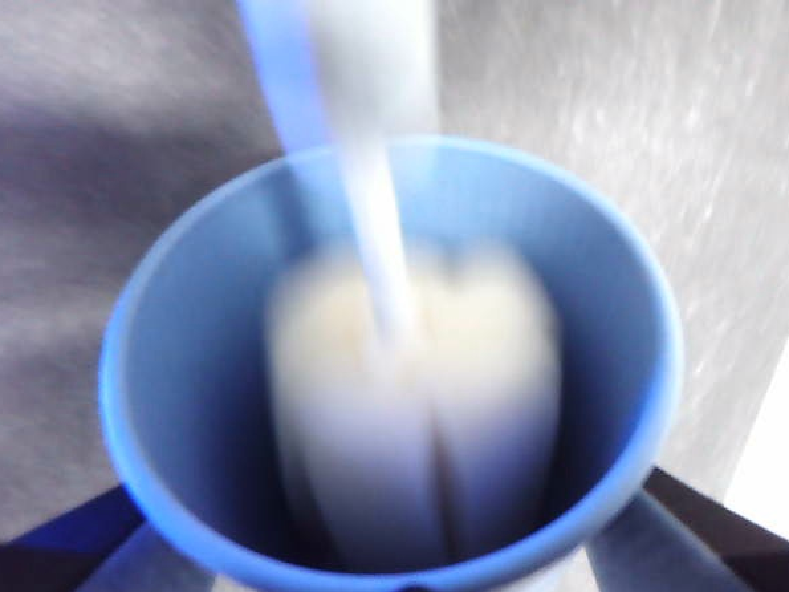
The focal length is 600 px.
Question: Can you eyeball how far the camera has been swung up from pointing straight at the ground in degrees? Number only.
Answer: 48

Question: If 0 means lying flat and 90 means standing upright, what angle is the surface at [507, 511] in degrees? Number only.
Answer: 30

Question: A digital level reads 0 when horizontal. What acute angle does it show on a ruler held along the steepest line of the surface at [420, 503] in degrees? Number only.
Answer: 59

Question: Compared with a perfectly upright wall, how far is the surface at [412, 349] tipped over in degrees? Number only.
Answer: 30

